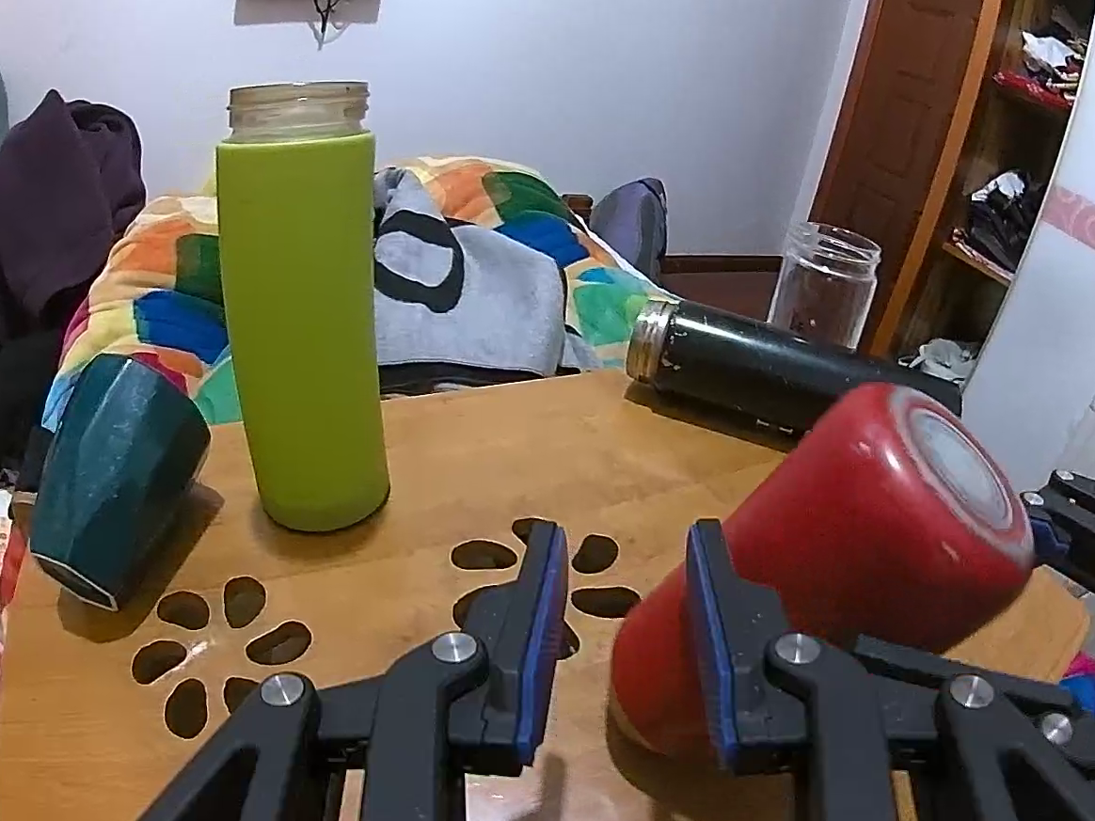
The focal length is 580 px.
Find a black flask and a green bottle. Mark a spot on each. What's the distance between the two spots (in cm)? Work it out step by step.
Black flask: pixel (774, 370), depth ≈ 33.3 cm
Green bottle: pixel (304, 341), depth ≈ 18.3 cm
Gap across the image ≈ 20.1 cm
Depth gap = 33.3 - 18.3 = 15.0 cm
Distance = √(gap across the image² + depth gap²) = √(20.1² + 15.0²) = 25.1 cm
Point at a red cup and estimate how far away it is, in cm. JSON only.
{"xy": [831, 539], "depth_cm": 10.0}
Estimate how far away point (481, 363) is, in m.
0.446
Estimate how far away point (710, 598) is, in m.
0.093
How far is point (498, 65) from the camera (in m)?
1.511
